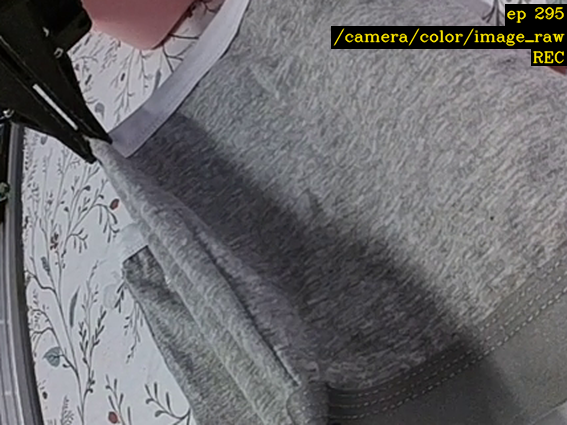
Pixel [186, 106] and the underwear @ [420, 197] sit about 113 millimetres from each other.
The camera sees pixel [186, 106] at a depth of 192 millimetres.
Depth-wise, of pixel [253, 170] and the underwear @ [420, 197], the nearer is the underwear @ [420, 197].
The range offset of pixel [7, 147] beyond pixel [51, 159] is 120 millimetres.
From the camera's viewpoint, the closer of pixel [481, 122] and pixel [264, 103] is pixel [481, 122].
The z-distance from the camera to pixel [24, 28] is 164 millimetres.
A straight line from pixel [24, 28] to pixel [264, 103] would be 113 millimetres long.
